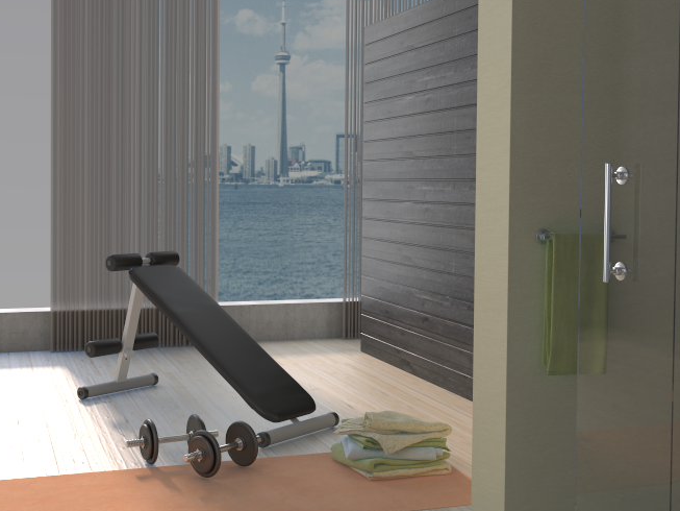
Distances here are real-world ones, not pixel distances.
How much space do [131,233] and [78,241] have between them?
13.8 inches

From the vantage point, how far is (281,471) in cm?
358

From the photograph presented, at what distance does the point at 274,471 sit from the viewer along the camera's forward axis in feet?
11.8

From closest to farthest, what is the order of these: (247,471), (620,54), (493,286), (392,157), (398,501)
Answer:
(620,54) → (493,286) → (398,501) → (247,471) → (392,157)

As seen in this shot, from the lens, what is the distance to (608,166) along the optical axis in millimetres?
2344

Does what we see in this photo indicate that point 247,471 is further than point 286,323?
No

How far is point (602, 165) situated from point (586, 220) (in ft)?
0.52

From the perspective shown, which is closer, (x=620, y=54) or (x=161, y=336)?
(x=620, y=54)

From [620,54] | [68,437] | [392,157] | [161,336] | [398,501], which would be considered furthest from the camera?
[161,336]

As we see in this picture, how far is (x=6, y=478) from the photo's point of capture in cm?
342

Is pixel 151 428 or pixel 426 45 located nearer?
pixel 151 428

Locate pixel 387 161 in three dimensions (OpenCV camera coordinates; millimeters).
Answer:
(295, -586, 5740)

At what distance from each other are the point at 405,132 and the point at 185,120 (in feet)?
5.12

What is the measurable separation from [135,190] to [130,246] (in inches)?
14.9

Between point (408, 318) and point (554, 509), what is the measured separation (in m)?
2.61

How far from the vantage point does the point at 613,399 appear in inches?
95.7

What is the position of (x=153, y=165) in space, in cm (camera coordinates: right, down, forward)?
(-124, -60, 606)

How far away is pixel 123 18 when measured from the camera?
591cm

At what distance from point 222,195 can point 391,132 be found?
102 feet

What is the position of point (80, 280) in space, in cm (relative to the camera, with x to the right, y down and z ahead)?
(-169, 16, 594)

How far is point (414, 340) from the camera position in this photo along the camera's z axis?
17.9 feet

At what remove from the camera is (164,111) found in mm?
6059

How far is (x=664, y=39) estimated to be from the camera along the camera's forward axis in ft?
7.27
